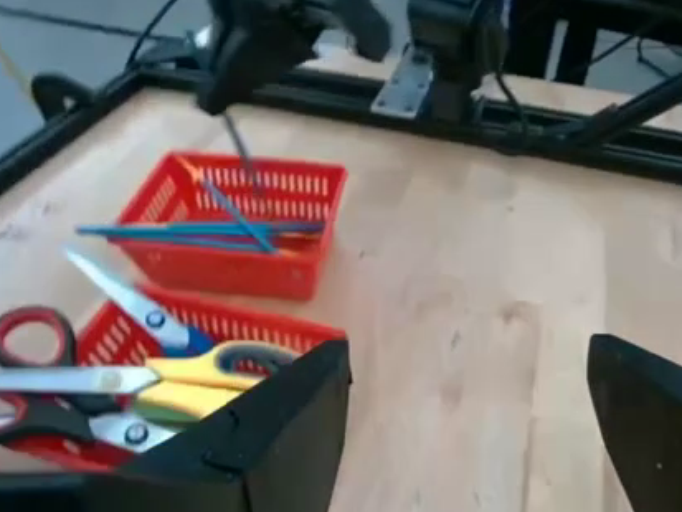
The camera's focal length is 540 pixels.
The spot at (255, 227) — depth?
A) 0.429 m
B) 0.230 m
A
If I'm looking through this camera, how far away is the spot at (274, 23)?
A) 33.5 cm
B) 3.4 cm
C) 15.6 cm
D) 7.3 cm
A
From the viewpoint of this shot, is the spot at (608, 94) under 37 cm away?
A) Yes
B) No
B
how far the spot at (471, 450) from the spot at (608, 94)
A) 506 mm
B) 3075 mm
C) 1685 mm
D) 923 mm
A
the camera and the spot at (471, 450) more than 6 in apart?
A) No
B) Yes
B
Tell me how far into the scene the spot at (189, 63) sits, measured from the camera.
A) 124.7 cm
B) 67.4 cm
B
